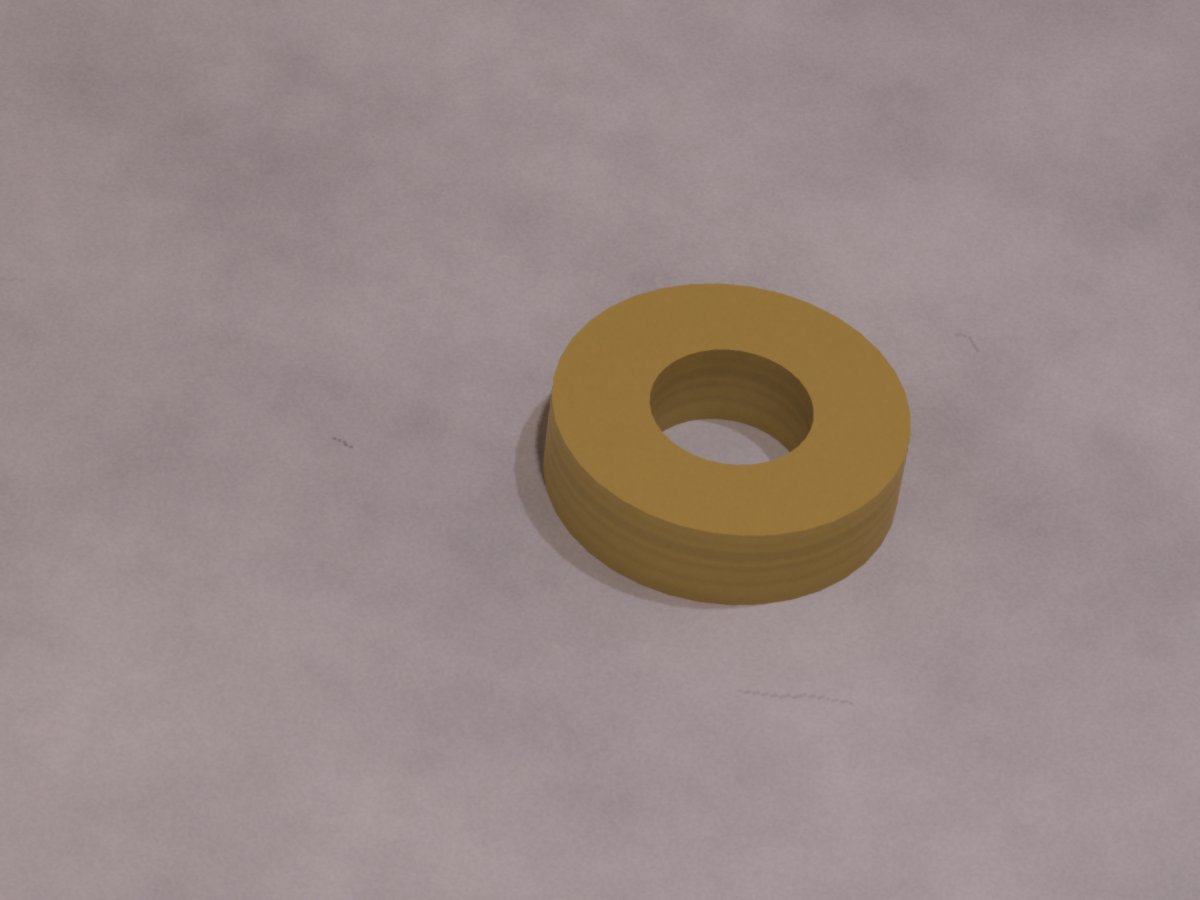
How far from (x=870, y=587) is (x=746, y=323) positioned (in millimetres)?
60

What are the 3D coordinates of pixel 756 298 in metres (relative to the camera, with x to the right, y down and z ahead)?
(0.031, -0.030, 1.023)

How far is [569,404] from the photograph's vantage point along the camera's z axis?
3.268 ft

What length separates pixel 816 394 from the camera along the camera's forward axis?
1.005 metres

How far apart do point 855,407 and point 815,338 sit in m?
0.020

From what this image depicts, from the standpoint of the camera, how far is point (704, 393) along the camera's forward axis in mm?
1019

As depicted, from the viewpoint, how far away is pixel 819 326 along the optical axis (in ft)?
3.342

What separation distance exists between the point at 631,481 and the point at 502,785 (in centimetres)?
6.9

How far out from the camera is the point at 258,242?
3.439ft

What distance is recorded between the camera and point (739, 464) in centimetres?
101.6

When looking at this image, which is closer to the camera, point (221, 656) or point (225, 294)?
point (221, 656)

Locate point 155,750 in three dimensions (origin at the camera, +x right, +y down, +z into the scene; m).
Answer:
(-0.081, 0.055, 0.948)

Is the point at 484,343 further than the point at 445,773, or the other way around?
the point at 484,343

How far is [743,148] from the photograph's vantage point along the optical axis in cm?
108.4

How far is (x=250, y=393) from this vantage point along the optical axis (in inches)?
40.03

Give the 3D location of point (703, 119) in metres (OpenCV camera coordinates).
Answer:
(0.022, -0.070, 1.089)

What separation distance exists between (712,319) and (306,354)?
8.1 cm

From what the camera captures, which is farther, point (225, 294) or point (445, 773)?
point (225, 294)

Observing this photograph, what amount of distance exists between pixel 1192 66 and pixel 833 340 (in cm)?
14.4

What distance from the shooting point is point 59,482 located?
0.994 m
